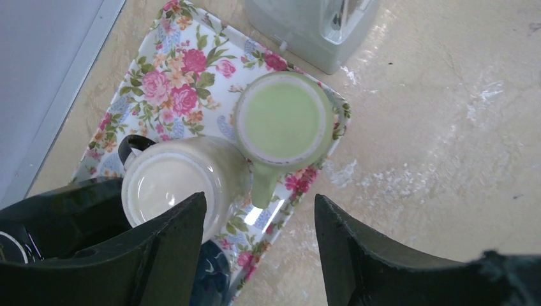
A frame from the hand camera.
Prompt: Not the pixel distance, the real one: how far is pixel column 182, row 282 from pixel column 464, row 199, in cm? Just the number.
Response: 27.5

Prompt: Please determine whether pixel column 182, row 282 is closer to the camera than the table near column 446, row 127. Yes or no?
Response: yes

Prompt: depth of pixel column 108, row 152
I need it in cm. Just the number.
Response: 29.3

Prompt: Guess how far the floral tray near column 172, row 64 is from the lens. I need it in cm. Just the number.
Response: 27.9

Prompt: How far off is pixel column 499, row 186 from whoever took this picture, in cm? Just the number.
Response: 26.4

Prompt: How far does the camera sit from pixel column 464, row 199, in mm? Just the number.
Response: 268

